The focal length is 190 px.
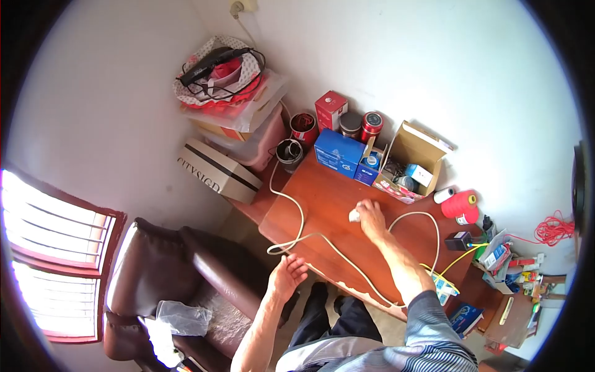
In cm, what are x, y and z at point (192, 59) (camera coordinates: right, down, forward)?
(-40.2, -50.0, 53.5)

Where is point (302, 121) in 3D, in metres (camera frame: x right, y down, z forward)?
(0.024, -0.263, 0.732)

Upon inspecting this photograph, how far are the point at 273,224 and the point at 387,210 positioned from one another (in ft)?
1.418

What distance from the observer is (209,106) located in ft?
1.839

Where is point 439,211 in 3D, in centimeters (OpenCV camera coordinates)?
(56.9, 9.6, 59.5)

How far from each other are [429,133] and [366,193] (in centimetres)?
33.9

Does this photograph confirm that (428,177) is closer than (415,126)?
No

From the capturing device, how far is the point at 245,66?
18.39 inches

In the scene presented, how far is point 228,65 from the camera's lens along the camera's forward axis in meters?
0.502

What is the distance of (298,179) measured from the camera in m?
0.754

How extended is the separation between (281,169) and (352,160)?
37.6 cm

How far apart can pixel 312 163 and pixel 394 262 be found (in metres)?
0.487

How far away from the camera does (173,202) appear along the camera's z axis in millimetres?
869

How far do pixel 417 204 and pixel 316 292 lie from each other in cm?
73.2

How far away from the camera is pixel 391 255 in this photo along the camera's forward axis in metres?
0.429

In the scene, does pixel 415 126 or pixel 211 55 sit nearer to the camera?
pixel 415 126

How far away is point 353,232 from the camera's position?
628 millimetres

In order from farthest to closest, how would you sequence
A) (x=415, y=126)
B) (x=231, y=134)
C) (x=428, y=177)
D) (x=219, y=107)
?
1. (x=231, y=134)
2. (x=219, y=107)
3. (x=428, y=177)
4. (x=415, y=126)

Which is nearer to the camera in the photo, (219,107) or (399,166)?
(219,107)

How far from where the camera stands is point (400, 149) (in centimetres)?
59.4

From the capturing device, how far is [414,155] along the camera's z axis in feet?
1.812

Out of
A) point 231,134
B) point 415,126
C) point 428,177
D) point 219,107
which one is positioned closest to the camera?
point 415,126

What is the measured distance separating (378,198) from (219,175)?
1.950 ft
